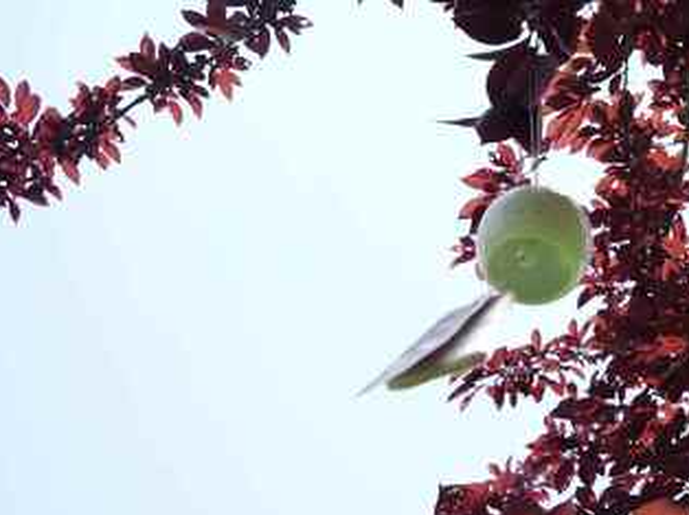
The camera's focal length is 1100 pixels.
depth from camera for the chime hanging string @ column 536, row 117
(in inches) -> Close to 24.5 inches.
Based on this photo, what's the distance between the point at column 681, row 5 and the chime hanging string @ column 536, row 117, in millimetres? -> Just about 359 millimetres.
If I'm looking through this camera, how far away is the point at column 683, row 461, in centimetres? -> About 96.6 centimetres.
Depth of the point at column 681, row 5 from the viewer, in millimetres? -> Close to 918 millimetres.
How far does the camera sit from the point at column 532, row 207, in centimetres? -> Close to 57.9 centimetres.
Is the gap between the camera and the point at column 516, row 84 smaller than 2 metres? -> yes
